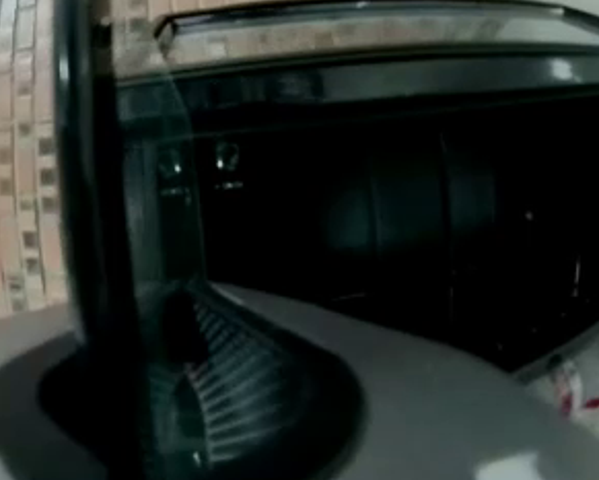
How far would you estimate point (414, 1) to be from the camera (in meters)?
0.462

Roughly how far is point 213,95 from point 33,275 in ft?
2.132

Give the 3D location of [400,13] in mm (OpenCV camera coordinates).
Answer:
(207, -370, 473)

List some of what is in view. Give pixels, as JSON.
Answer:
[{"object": "black fridge", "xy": [443, 217]}]

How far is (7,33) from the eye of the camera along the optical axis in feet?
1.264

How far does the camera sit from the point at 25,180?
49.1cm

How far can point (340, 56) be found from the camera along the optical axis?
0.672 feet

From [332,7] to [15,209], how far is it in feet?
2.544

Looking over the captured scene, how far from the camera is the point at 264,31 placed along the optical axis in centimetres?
44.4

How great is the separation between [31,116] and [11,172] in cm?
14.1

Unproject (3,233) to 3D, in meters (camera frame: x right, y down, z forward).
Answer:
(-0.647, 0.036, 0.504)

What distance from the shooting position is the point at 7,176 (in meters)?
0.476

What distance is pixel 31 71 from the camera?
0.432 metres

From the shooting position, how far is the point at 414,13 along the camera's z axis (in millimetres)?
479
